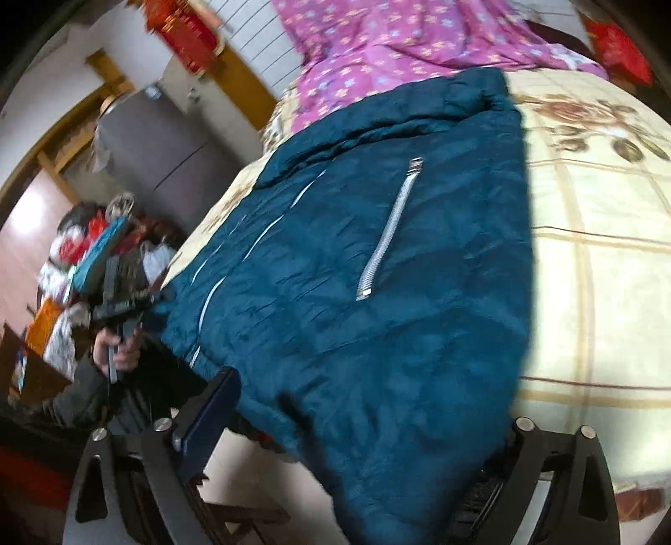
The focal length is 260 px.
How far away does point x=499, y=402 sit from the point where this was shot? Spell it out.
Answer:
Eight centimetres
Along the camera's optical axis, how much farther is the spot at x=159, y=138 than point x=397, y=286? Spell it out.
Answer:
Ninety-eight centimetres
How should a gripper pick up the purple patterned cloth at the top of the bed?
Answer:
Pinch a loose fold and lift gently.
Tell me: point x=148, y=137 or point x=305, y=86, which is nearer the camera?
Answer:
Point x=305, y=86
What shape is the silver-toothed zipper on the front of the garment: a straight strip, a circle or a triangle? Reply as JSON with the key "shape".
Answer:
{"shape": "straight strip"}
From point x=162, y=131, how far is the spot at x=159, y=138? Spell it out.
Answer:
Six centimetres
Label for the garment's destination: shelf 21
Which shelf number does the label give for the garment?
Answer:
The label gives shelf 21.
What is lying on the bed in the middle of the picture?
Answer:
It is a dark teal padded jacket.
